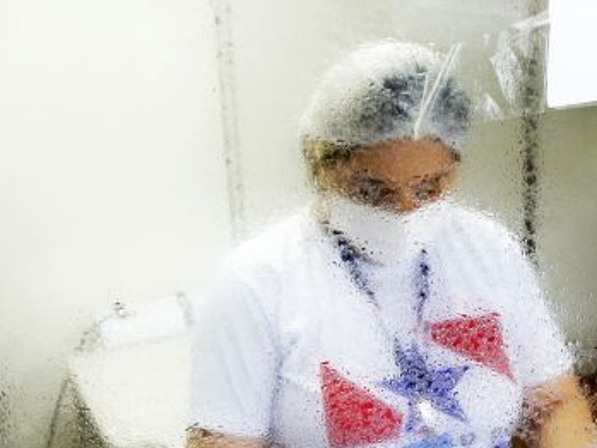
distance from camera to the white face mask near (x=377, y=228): 968 mm
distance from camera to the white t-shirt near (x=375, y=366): 1001 mm
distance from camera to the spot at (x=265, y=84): 895 mm
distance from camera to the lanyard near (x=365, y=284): 988 mm
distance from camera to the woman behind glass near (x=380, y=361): 1000 mm
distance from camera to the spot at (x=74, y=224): 868 mm
